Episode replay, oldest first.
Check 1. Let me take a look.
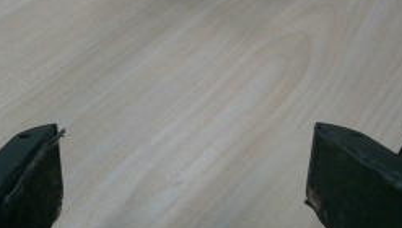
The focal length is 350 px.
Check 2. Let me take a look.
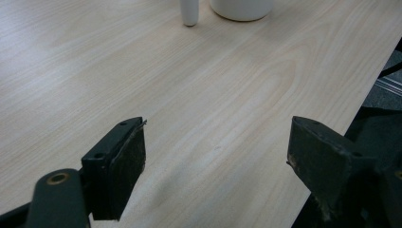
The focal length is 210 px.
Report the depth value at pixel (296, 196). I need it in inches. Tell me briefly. Roughly 4.7 inches.
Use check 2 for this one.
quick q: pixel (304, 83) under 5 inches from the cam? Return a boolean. false
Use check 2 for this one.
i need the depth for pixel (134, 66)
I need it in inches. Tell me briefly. 7.1 inches from the camera.
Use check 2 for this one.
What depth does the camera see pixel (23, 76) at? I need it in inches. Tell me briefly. 6.8 inches, roughly.
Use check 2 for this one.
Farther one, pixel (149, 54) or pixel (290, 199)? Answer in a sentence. That's pixel (149, 54).
